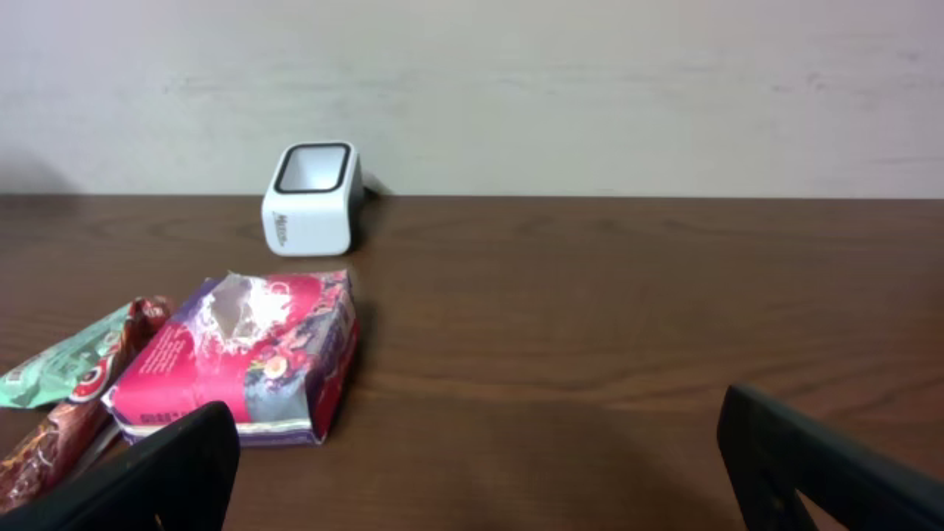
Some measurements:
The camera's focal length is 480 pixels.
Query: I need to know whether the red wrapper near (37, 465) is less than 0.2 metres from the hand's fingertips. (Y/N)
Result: N.
